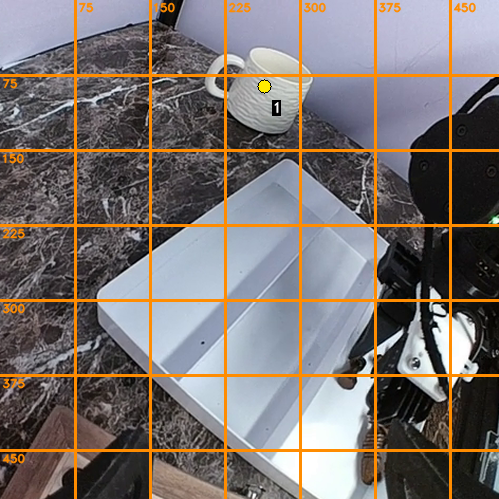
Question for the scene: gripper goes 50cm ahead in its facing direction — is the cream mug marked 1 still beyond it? No.
